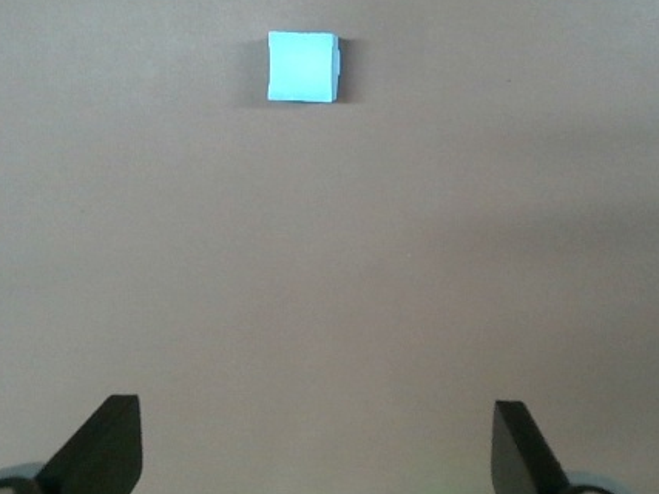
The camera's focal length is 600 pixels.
- the spot at (x=289, y=156) distance from lens: 0.617 meters.
- measured depth of the spot at (x=392, y=414): 0.690 meters.
- more distant of the spot at (x=618, y=422) / the spot at (x=280, y=20): The spot at (x=618, y=422).
- camera range to the spot at (x=442, y=94): 0.586 meters.
- the spot at (x=116, y=131) distance from lens: 0.625 meters.
